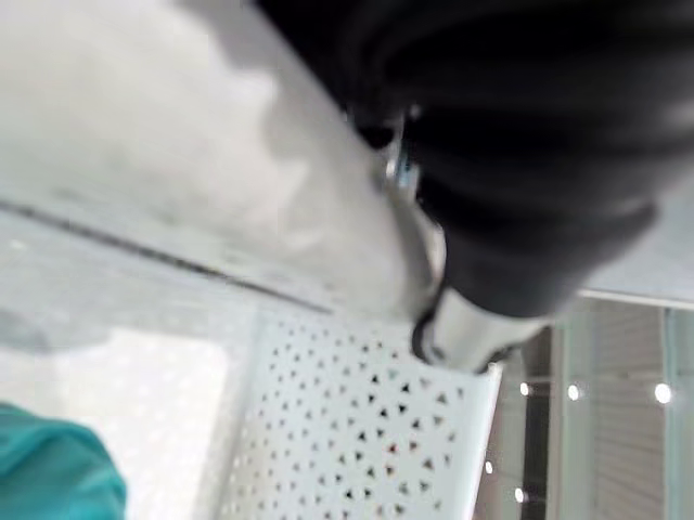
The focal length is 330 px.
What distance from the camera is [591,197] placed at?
46 mm

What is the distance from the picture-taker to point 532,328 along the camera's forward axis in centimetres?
7.1

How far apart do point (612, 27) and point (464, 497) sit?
15.2cm

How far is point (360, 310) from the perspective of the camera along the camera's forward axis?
0.085m

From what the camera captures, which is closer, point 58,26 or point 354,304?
point 58,26

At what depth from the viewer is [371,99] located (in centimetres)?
6.7

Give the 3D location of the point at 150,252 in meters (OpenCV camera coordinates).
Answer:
(-0.045, -0.003, 0.073)

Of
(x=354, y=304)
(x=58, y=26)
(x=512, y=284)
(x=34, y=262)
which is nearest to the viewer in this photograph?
(x=58, y=26)

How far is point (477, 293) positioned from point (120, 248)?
93 mm

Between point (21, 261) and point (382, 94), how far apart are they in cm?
14.5

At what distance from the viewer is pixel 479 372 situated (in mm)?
90

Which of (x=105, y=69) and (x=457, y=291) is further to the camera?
(x=457, y=291)

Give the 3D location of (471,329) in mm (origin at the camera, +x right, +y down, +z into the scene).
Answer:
(27, 14, 75)

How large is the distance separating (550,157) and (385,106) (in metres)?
0.035

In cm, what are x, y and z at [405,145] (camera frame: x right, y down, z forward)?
(1.0, -2.3, 6.2)

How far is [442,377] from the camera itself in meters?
0.143

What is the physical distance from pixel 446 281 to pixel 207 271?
52 millimetres

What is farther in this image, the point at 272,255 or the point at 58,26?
the point at 272,255

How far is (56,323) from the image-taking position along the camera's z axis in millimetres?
137

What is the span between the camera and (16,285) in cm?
12.2

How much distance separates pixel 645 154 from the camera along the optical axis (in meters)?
0.042

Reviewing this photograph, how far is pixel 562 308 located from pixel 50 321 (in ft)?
0.594

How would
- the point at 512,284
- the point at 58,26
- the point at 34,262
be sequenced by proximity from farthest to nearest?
the point at 34,262, the point at 512,284, the point at 58,26
